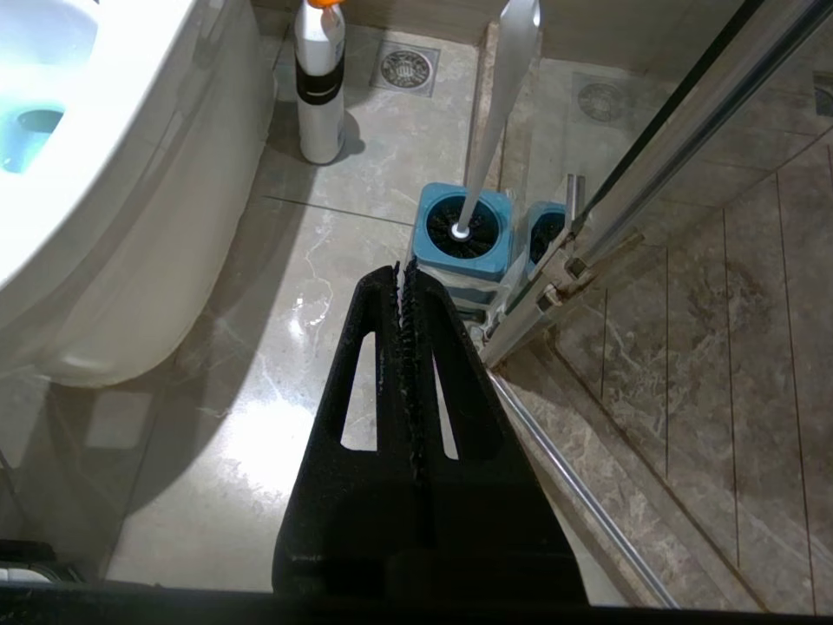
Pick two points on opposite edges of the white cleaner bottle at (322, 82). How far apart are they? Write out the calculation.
Real size ≈ 5.6 cm
Opposite edges: (296, 82), (342, 82)
Size in the image = 342 - 296 = 46 px
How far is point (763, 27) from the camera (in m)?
0.223
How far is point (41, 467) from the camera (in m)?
0.666
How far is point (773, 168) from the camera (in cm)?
83.1
